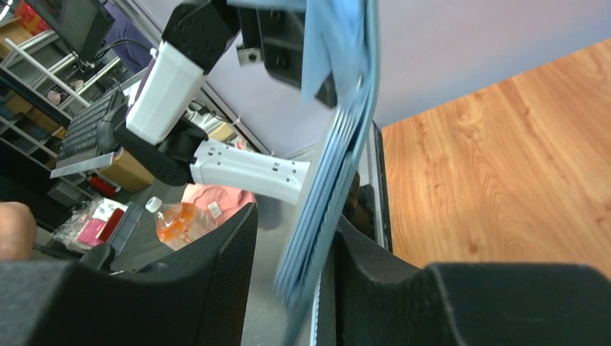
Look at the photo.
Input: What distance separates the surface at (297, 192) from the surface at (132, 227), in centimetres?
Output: Around 335.4 cm
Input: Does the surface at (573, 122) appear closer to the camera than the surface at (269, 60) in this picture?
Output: No
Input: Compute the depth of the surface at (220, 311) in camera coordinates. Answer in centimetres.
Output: Around 8.3 cm
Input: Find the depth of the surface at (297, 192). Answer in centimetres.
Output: Around 46.3 cm
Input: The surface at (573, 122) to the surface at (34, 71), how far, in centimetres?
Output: Around 452.4 cm
